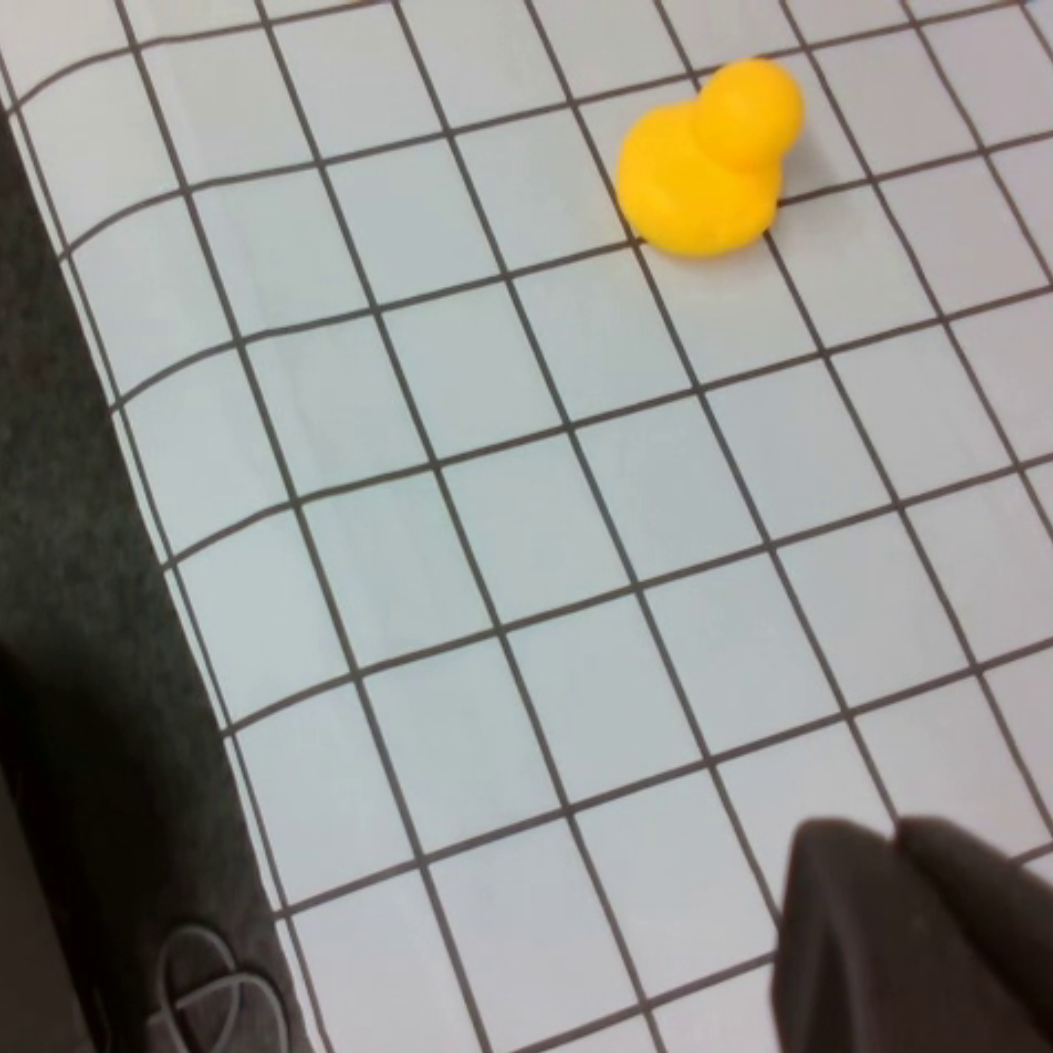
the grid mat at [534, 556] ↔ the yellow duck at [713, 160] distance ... 12.3 cm
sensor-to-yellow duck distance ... 37.6 cm
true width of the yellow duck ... 4.5 cm
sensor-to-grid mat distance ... 36.2 cm
